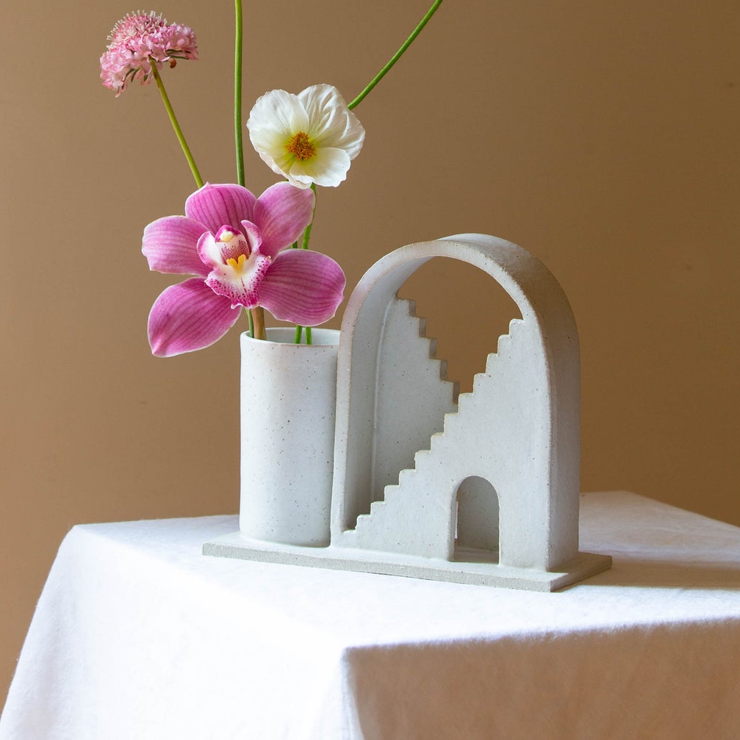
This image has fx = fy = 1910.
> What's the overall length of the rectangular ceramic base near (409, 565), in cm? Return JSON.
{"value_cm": 18.4}
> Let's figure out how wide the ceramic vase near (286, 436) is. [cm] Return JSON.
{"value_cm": 4.3}
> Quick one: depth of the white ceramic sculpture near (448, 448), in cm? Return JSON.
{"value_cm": 87.1}
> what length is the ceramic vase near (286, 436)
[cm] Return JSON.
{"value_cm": 10.3}
